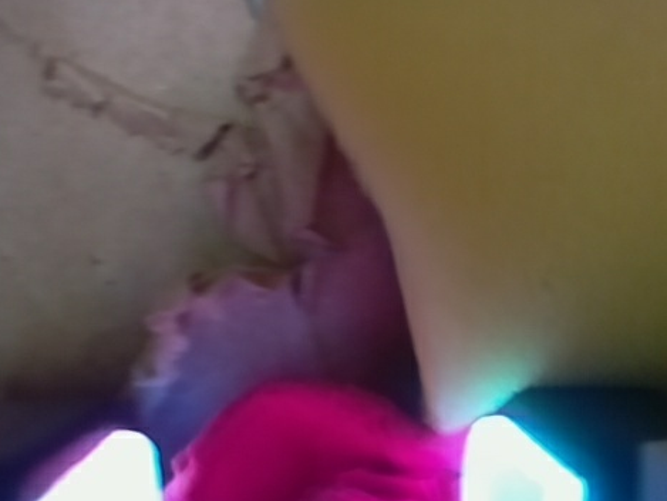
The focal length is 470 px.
In this picture, how far from the camera is the surface at column 423, row 217? (in cm) Roughly is fine. Format: JSON
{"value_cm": 6}
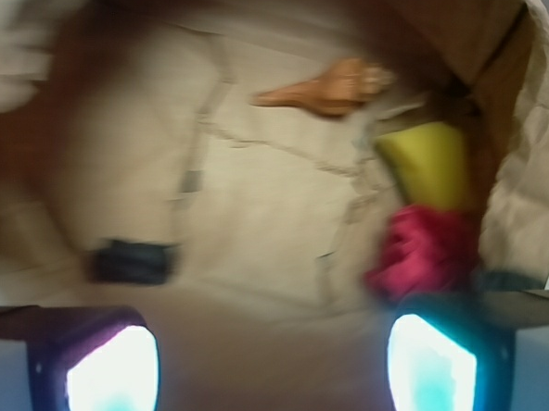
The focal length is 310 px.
In this picture, how far from the camera is the surface at column 220, row 327? (in cm) Roughly is fine. Format: JSON
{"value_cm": 19}
